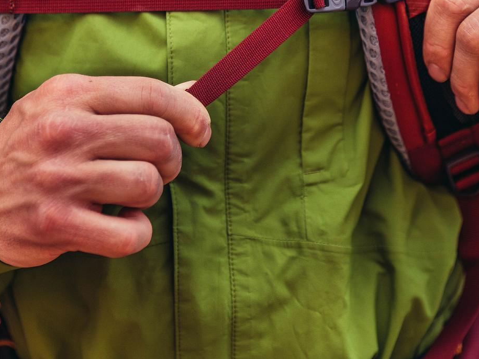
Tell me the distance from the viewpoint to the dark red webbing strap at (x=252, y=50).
~55.2 centimeters.

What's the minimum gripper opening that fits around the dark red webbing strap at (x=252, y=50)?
~1.6 centimeters.

